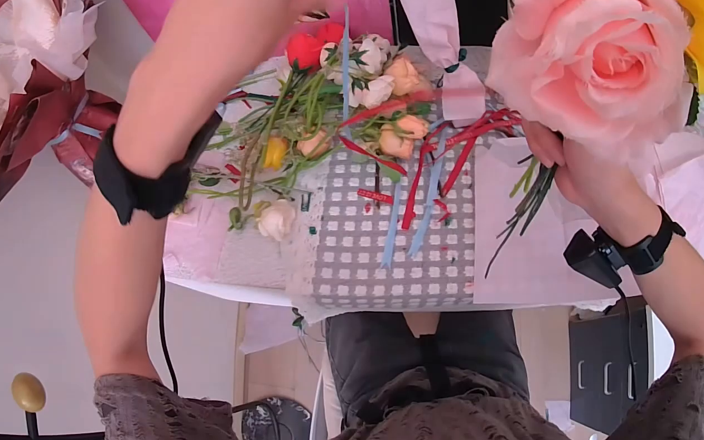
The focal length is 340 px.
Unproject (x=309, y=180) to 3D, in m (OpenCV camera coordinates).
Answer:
(-0.056, -0.052, 0.454)

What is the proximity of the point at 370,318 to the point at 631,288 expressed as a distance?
0.485 metres

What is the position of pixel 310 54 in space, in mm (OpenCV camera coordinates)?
(-60, -231, 438)

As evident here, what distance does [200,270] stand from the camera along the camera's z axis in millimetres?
438

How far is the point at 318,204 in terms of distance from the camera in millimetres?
441

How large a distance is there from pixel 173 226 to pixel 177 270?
0.064 m

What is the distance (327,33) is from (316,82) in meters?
0.153

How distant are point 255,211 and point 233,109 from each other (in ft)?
0.705

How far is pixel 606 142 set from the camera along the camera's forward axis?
11.6cm

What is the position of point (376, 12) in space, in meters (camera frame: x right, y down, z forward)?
(0.035, -0.307, 0.442)

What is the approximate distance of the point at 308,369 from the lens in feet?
3.927

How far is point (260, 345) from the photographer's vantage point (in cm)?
121.7

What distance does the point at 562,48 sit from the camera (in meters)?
0.089

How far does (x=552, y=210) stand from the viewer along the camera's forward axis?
37.1 cm

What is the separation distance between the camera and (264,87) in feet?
1.708

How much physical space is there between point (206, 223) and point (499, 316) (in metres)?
0.580

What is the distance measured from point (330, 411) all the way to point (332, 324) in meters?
0.197

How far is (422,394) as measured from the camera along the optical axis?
0.480 meters
